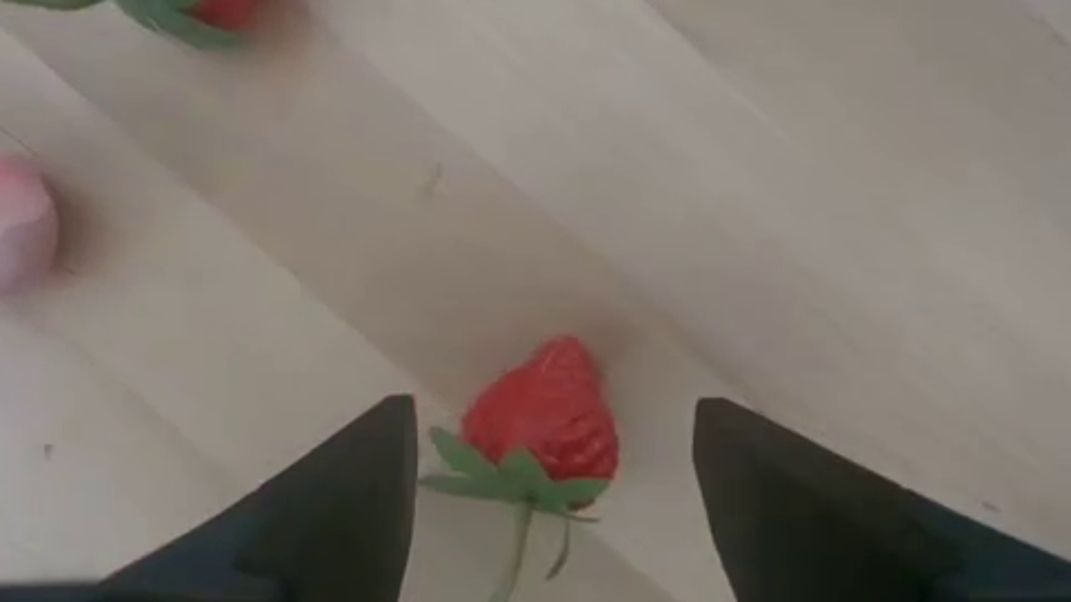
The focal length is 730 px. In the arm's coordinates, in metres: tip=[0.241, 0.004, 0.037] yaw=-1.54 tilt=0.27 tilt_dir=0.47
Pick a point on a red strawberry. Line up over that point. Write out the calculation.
Red strawberry: at (545, 420)
Going straight down, the gripper lands at: (578, 380)
Error right in the image ≈ -0.006 m
Error up in the image ≈ -0.006 m
Image right, in the arm's axes = (cos(yaw), sin(yaw)) = (cos(-1.54), sin(-1.54)) = (0.031, -1.000)
Image up, in the arm's axes = (-sin(yaw), cos(yaw)) = (1.000, 0.031)
Move = error right × image right + error up × image up = -0.006 × (0.031, -1.000) + (-0.006) × (1.000, 0.031) = (-0.006, 0.006) m
Goal = tip + move = (0.241, 0.004) + (-0.006, 0.006) = (0.235, 0.010) m
Distance to move = √((-0.006)² + 0.006²) = 0.008 m
Already lined up (within 0.02 m)? 0.008 < 0.02, so yes
